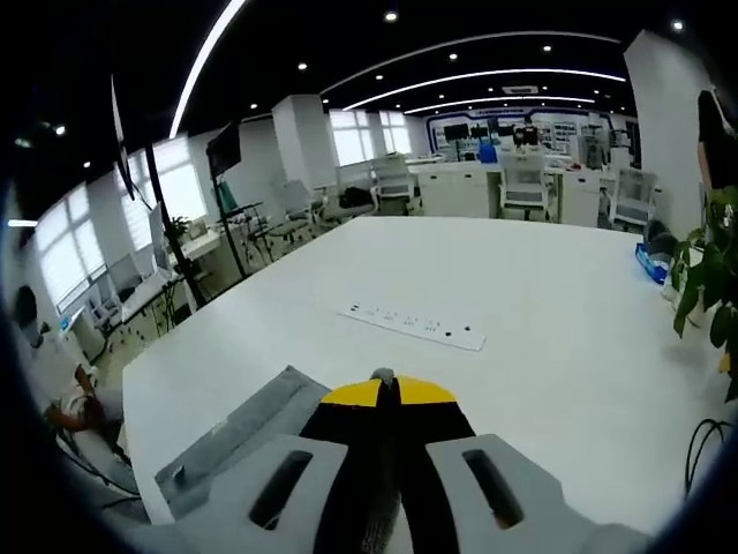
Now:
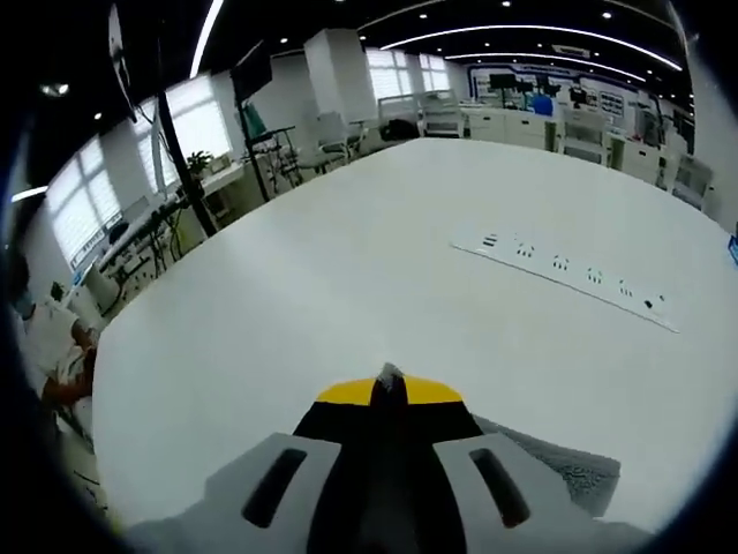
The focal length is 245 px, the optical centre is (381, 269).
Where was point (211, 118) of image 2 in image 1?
[188, 181]
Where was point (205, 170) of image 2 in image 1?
[185, 235]
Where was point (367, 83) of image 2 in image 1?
[330, 147]
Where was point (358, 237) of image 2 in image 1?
[293, 309]
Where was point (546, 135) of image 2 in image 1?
[488, 184]
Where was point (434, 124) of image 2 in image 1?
[387, 187]
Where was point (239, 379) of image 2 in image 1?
[233, 378]
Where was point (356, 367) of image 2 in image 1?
[283, 368]
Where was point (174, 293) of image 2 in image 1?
[187, 342]
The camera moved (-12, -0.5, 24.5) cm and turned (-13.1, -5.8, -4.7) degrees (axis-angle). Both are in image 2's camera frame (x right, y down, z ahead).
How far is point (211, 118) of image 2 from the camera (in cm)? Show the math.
Match in image 1: (188, 181)
Lens distortion: too large to triangulate
Depth ≈ 289.8 cm
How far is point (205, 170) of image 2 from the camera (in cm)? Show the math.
Match in image 1: (185, 235)
Lens distortion: too large to triangulate
Depth ≈ 207.8 cm
